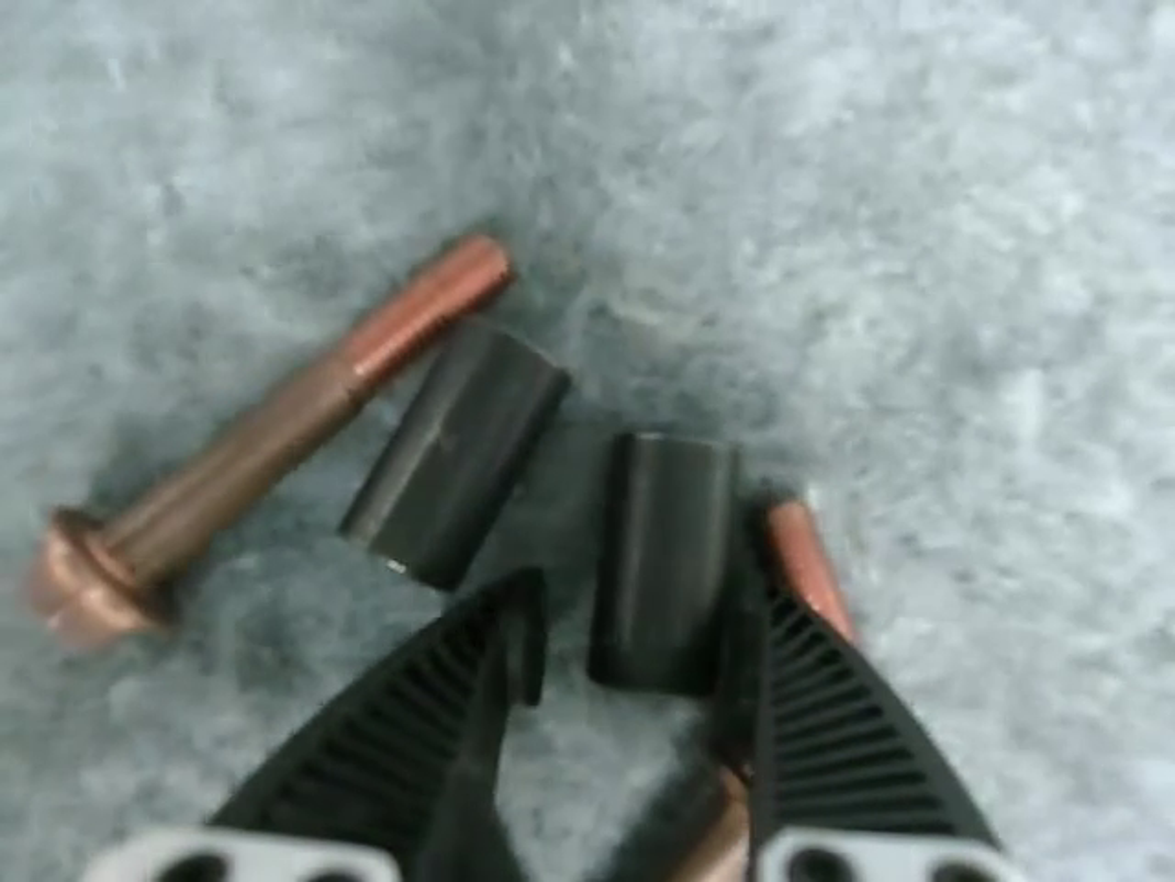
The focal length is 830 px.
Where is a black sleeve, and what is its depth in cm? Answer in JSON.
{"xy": [665, 563], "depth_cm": 11.0}
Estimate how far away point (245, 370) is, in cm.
11.5
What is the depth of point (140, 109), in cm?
11.8
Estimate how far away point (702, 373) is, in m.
0.122
